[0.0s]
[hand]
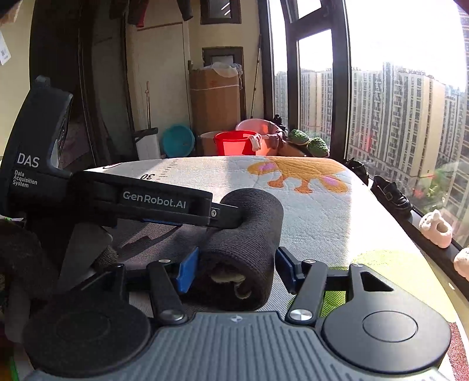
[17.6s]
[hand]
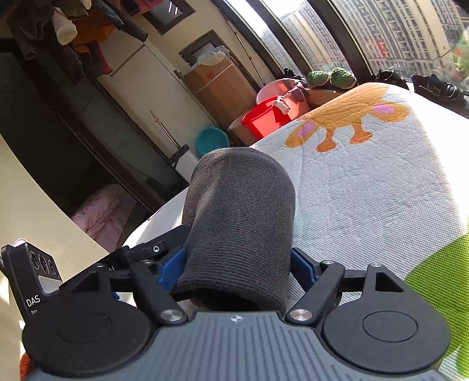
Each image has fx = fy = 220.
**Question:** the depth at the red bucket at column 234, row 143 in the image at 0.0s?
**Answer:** Close to 1.519 m.

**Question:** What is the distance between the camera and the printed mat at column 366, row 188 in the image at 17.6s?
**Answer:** It's about 0.172 m away.

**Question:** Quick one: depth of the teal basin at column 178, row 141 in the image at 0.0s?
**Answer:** The teal basin at column 178, row 141 in the image at 0.0s sits about 2.173 m away.

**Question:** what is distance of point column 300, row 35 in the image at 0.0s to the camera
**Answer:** 1.316 m or so.

